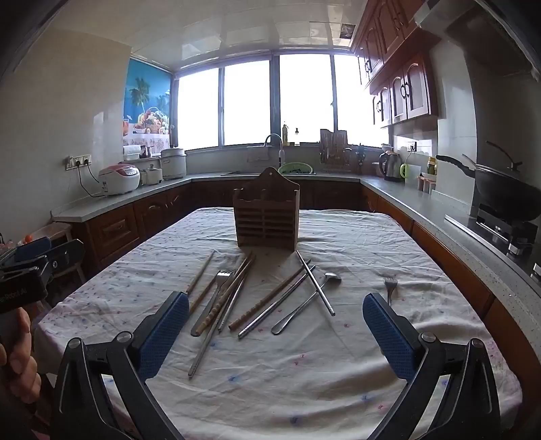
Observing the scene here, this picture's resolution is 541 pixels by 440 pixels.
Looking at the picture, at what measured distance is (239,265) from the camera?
41.6 cm

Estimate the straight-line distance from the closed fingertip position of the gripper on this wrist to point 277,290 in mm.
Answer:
216

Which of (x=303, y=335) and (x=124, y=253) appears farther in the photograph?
(x=124, y=253)

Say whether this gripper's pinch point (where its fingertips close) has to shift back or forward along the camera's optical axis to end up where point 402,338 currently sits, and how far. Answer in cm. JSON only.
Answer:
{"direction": "back", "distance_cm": 6.4}

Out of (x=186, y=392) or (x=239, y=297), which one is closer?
(x=186, y=392)

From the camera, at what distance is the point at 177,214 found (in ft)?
5.096

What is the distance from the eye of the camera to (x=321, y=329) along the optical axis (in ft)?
0.826

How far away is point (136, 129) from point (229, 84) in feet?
3.986

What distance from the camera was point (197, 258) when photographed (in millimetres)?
445

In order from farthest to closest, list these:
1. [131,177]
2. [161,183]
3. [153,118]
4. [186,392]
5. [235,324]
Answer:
[153,118] → [161,183] → [131,177] → [235,324] → [186,392]

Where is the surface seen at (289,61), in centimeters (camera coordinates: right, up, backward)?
(17.3, 197.9, -181.4)

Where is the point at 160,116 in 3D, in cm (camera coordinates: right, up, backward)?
(-138.9, 139.8, -196.0)

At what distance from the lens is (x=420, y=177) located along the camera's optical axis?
105.0cm

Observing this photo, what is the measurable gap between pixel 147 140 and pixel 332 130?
2059 mm

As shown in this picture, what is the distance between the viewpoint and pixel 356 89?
1.801 meters

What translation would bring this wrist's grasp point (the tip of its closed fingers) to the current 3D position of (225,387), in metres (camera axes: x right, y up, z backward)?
(-0.054, -0.126, -0.041)

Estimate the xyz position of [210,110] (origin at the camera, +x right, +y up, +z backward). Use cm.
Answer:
(-79.9, 149.4, -216.1)

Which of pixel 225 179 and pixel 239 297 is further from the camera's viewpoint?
pixel 225 179

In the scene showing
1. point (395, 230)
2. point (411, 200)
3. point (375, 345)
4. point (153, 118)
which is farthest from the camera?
point (153, 118)

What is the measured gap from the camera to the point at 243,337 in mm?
242

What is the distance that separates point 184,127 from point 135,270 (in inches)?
100.17

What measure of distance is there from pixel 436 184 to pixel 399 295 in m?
0.939

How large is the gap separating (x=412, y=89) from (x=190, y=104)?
2.454m

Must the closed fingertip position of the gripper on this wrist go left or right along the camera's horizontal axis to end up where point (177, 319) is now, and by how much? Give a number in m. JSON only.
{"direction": "left", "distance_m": 0.050}

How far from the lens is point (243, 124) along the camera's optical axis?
2185 mm

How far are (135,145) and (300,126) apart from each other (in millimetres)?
1739

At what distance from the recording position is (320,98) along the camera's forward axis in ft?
6.321
